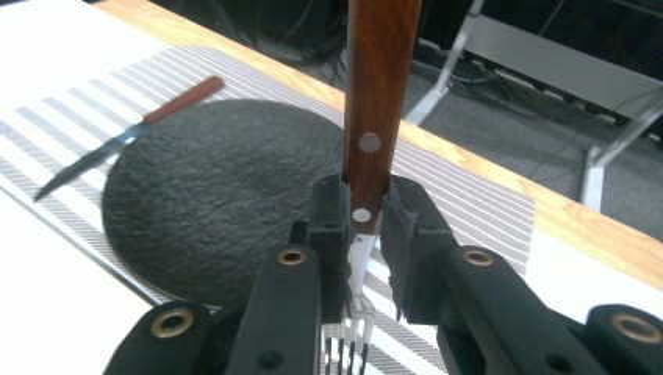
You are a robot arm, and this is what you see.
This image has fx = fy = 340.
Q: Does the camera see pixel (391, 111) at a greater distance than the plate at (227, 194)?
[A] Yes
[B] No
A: [B] No
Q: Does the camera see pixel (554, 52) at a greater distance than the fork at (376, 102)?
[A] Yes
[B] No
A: [A] Yes
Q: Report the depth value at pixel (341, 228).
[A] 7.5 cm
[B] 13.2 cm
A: [A] 7.5 cm
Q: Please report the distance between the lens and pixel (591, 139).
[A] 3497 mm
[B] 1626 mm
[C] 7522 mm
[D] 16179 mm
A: [B] 1626 mm
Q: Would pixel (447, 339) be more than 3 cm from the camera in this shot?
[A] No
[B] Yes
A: [B] Yes
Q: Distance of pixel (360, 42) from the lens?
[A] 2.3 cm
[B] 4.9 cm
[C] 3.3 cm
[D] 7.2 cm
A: [D] 7.2 cm
